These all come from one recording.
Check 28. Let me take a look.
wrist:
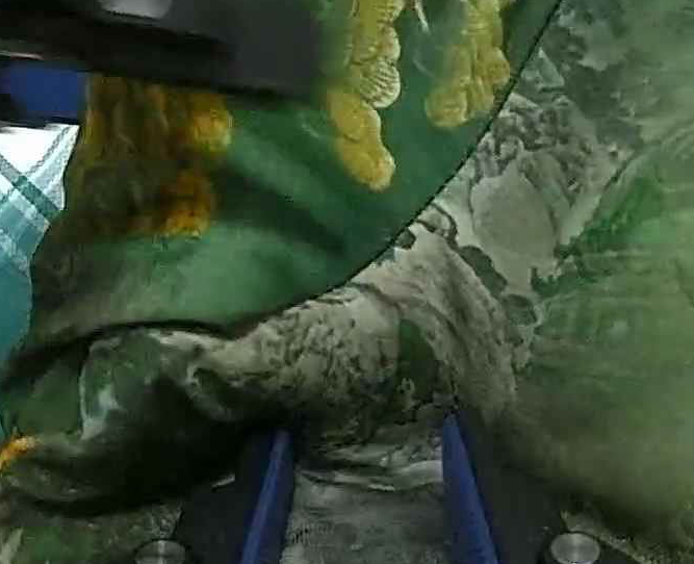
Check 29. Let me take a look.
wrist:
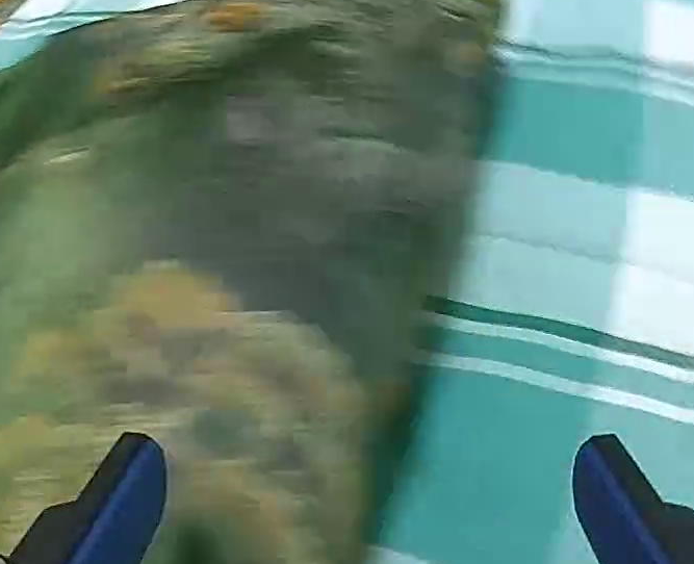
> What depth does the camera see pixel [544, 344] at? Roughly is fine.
Approximately 234 mm
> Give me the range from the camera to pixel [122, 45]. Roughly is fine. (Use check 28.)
Approximately 92 mm
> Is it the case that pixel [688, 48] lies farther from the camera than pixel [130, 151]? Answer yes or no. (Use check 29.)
Yes
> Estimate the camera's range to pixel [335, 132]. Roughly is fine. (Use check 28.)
Approximately 116 mm
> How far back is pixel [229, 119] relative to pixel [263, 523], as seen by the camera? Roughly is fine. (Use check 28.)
Approximately 29 mm
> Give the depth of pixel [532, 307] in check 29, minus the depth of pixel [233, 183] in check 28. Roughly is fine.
131 mm
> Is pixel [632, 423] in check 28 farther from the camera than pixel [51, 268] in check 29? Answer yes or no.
No
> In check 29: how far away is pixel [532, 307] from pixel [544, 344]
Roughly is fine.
Approximately 17 mm
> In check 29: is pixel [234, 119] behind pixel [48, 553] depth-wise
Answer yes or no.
Yes
